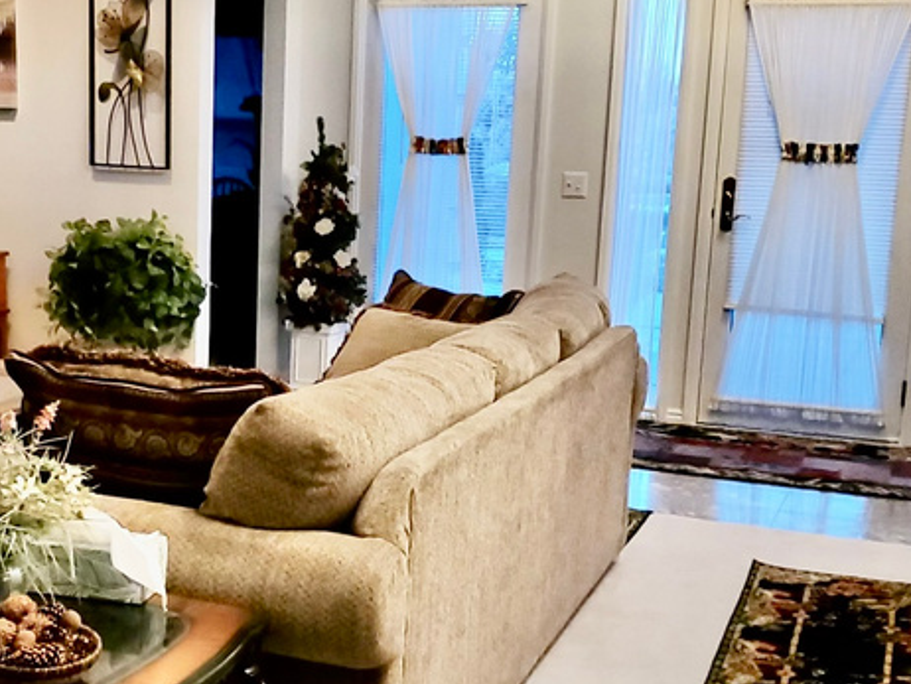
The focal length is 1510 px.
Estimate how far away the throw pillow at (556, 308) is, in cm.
472.7
